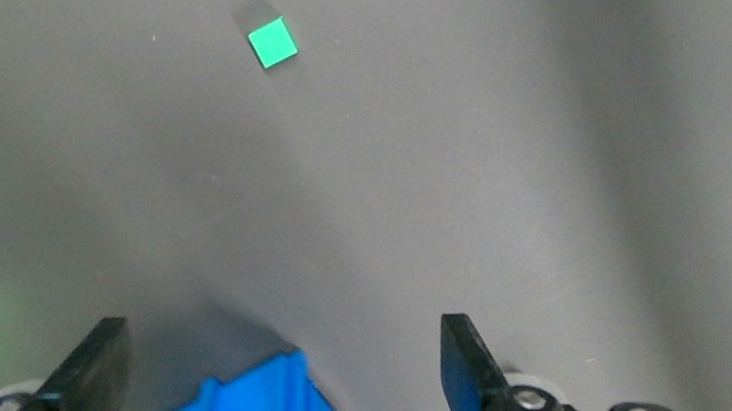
Estimate the sideways and vertical offset of the green cube @ (273, 43) from the gripper's line of sight. A rough figure will do.

Left: 1 inch and up: 5 inches

